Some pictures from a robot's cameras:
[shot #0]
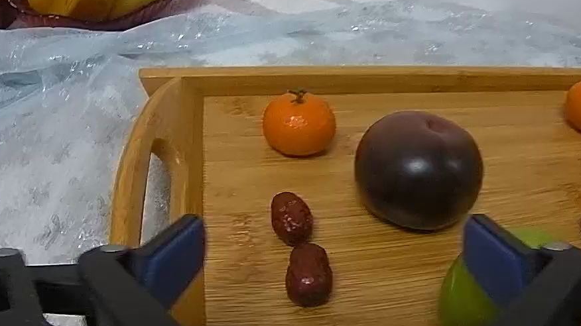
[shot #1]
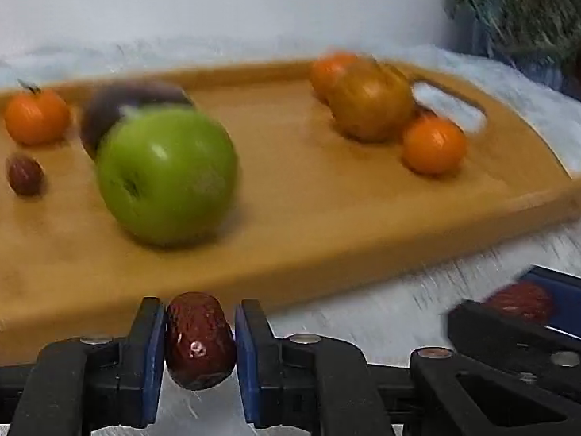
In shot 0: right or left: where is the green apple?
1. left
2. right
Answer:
2
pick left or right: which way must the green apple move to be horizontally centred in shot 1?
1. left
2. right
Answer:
2
